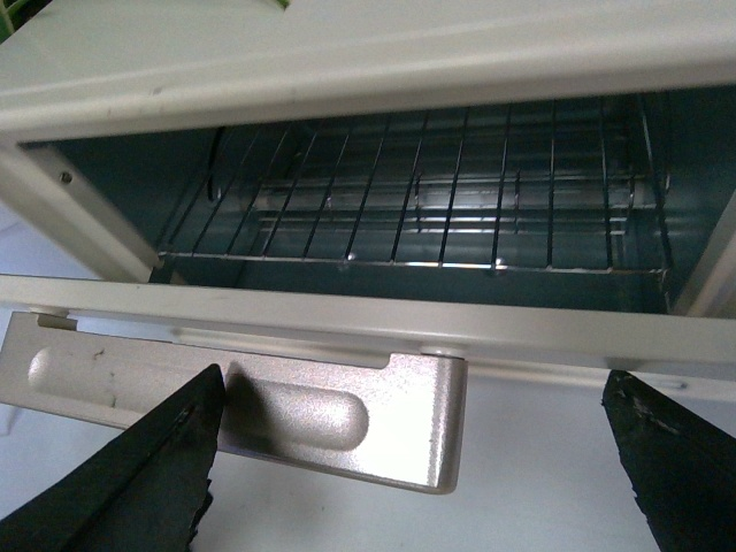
- the point at (x=577, y=90) distance from viewpoint: 9.2 cm
- the point at (x=50, y=163) depth estimate: 19.1 cm
- extra camera distance the point at (x=67, y=228) compared to the point at (x=114, y=505): 15.3 cm
- measured distance the point at (x=67, y=228) to the point at (x=48, y=342): 11.1 cm
